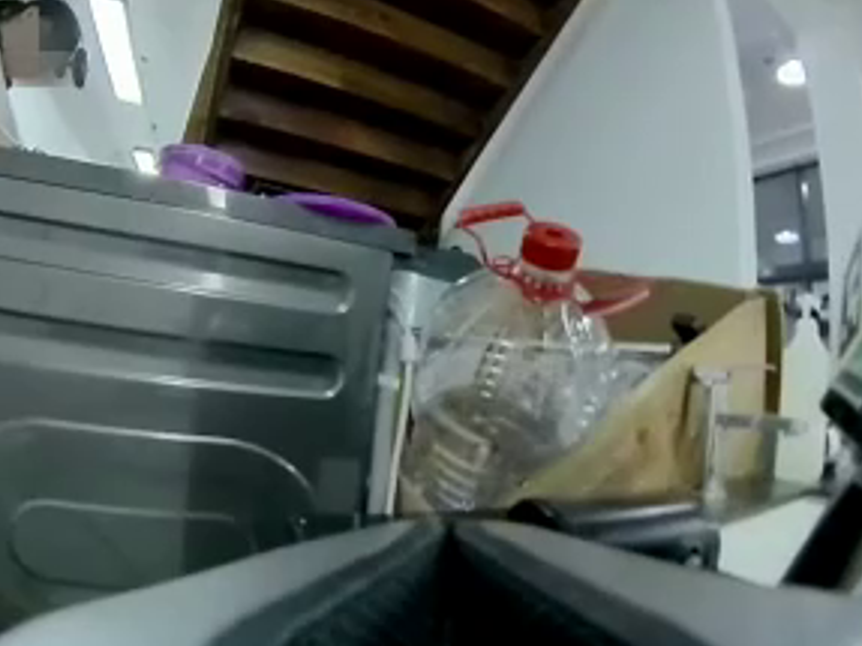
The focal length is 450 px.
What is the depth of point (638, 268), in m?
1.37
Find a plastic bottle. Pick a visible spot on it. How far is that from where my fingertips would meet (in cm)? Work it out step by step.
Where the fingertips would meet: at (470, 507), depth ≈ 11.0 cm
Plastic bottle: at (518, 356), depth ≈ 46.5 cm
Ahead = object depth − fingertip depth = 46.5 − 11.0 = 35.5 cm
Right of the fingertips ≈ 7.4 cm
Down from the fingertips ≈ 0.6 cm
Distance = √(ahead² + right² + down²) = √(35.5² + 7.4² + 0.6²) = 36.3 cm
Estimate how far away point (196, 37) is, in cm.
228.1
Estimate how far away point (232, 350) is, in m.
0.43
